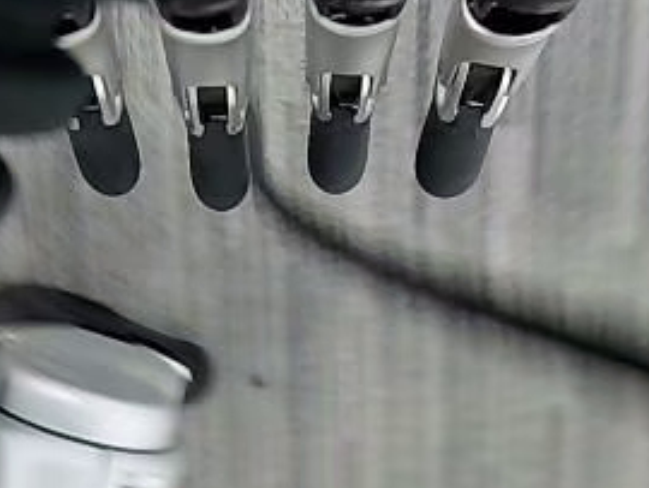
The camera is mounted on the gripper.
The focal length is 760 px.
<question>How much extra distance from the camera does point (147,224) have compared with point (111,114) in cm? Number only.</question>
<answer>48.8</answer>
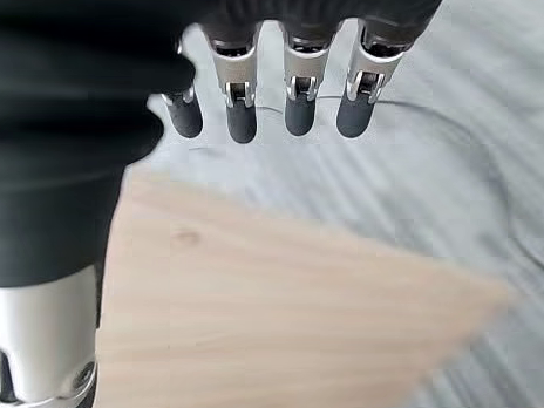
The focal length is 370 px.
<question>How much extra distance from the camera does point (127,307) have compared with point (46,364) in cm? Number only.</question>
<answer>21.7</answer>
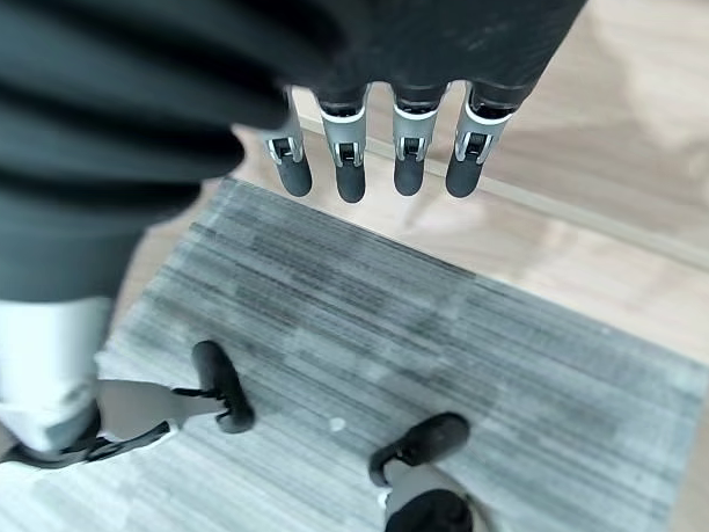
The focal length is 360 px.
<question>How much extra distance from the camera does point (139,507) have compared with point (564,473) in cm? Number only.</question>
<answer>14.0</answer>
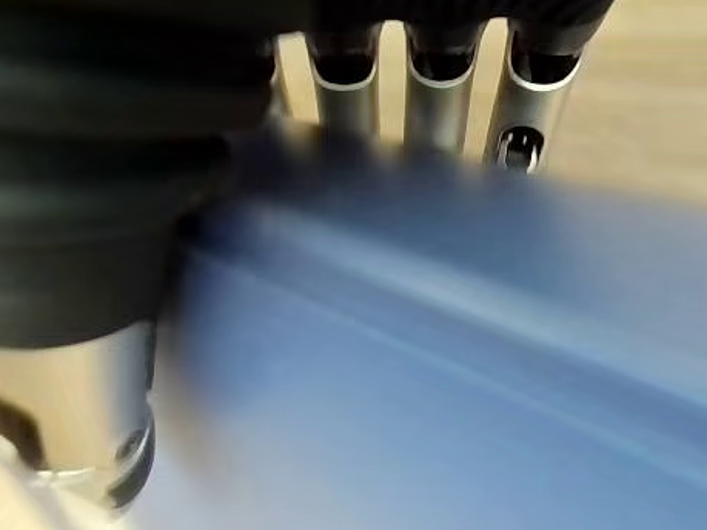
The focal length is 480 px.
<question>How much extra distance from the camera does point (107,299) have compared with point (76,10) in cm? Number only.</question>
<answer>2.1</answer>
